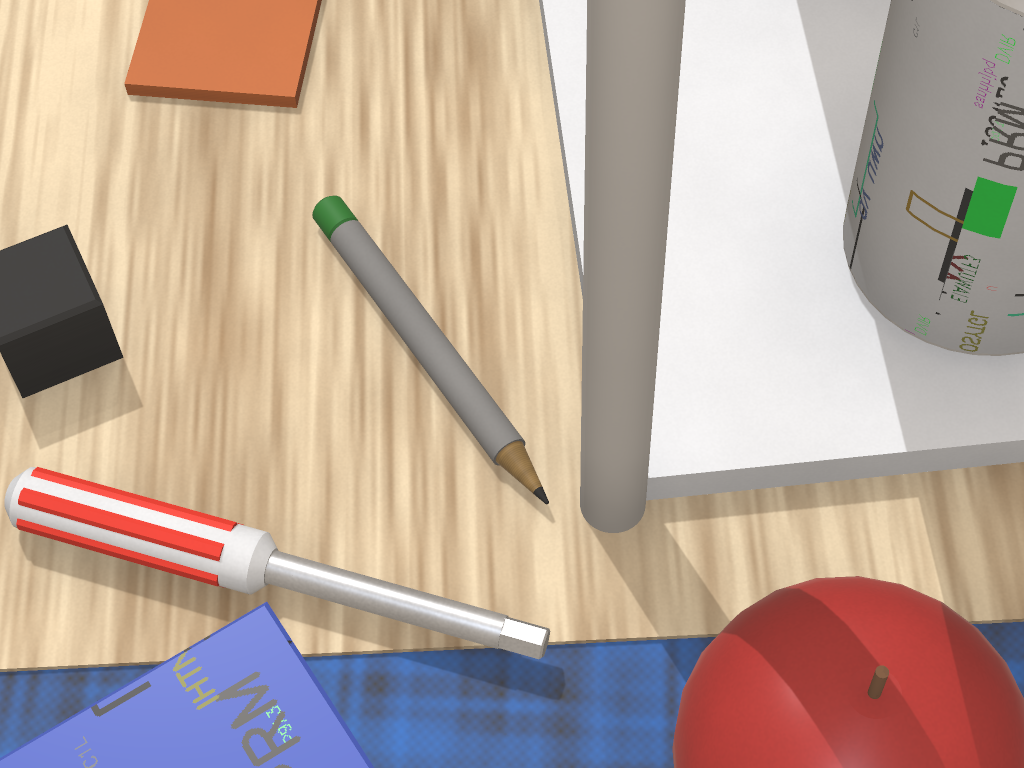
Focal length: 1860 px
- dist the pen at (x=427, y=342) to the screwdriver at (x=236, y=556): 7 cm
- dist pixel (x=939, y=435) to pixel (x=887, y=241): 5 cm
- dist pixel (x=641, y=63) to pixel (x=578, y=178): 18 cm
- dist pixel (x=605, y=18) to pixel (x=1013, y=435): 19 cm
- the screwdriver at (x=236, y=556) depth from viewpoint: 42 cm
